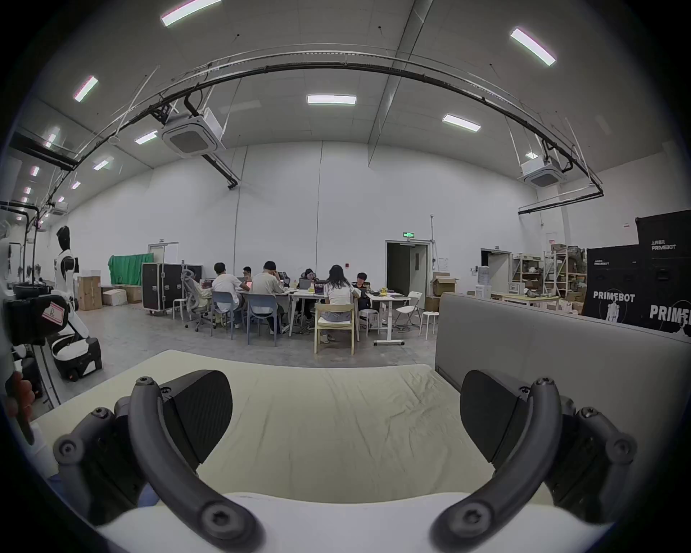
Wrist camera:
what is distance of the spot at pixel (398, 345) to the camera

3.14 metres.

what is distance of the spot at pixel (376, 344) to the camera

3.15 metres.

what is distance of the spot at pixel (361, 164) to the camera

6.09 metres.

